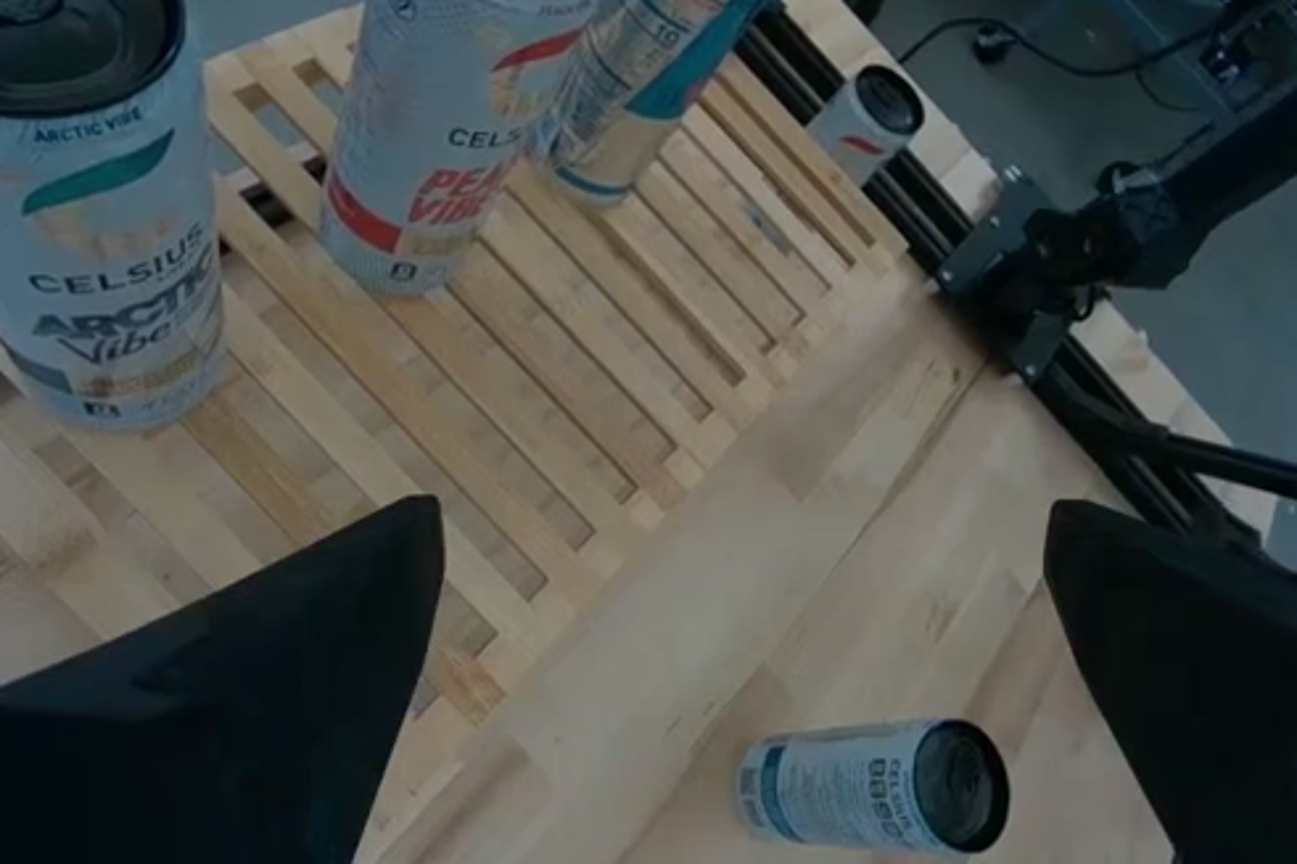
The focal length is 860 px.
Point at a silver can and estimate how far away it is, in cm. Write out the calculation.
Location: (867, 125)
Edges: (839, 90), (899, 150)
Span in the image = sqrt((899 - 839)**2 + (150 - 90)**2) = 85 px
Real span ~ 5.5 cm
Distance = focal length * real span / span in the image = 860 * 5.5 / 85 = 55.6 cm
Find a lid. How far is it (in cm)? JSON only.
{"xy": [9, 9], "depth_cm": 14.7}
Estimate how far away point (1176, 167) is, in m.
0.611
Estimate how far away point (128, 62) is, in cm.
15.3
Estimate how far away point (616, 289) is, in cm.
37.7
